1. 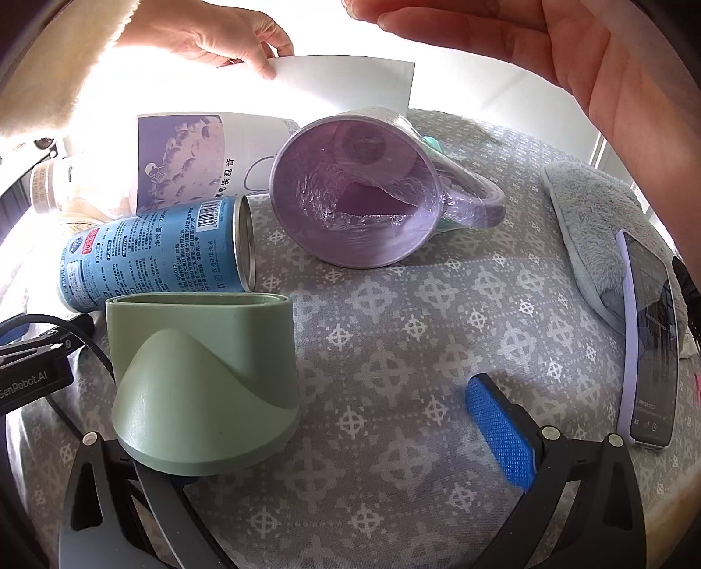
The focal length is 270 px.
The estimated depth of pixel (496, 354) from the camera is 0.134 meters.
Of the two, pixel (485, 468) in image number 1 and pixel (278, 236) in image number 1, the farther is pixel (278, 236) in image number 1.
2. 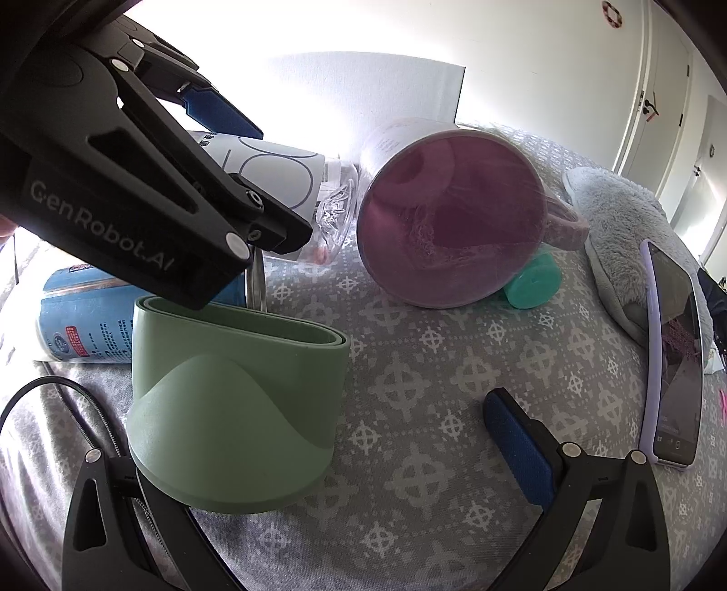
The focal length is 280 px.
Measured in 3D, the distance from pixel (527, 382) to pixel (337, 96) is 0.244 meters.
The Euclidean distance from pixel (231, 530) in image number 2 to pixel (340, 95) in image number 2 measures 0.288 meters.
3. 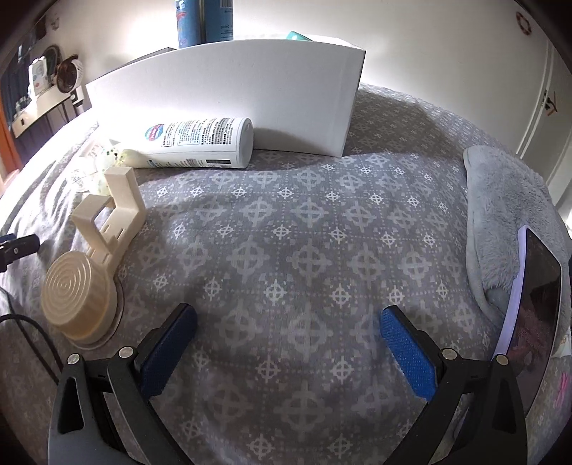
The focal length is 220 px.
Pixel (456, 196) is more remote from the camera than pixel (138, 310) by 0.065 meters.
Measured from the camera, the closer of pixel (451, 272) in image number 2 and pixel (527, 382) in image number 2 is pixel (527, 382) in image number 2.
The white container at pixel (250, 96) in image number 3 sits 0.159 meters from the camera.
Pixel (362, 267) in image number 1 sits 0.169 meters from the camera.
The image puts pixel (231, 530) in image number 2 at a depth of 0.083 meters.
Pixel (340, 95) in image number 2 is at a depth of 0.177 meters.
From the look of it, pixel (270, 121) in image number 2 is 0.187 meters from the camera.
